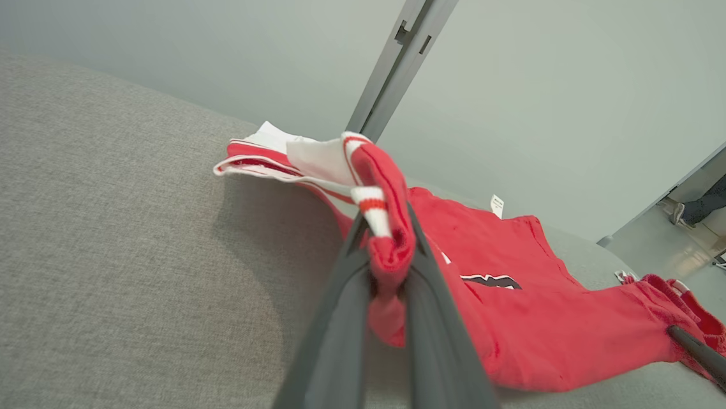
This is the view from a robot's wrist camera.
I'd like the distance from the camera to the striped hem at (372, 204). [cm] A rough figure will do. Just the number. 8
Identify the one closer to the camera: the surface at (242, 232) or the surface at (547, 305). surface at (242, 232)
Is the surface at (189, 301) farther from the camera than the surface at (75, 393)? yes
How far is the surface at (547, 305) away from the striped hem at (372, 204)? [cm] A rough figure will do. Just the number. 27
am i right that the surface at (531, 322) is further from camera than the surface at (100, 35) no
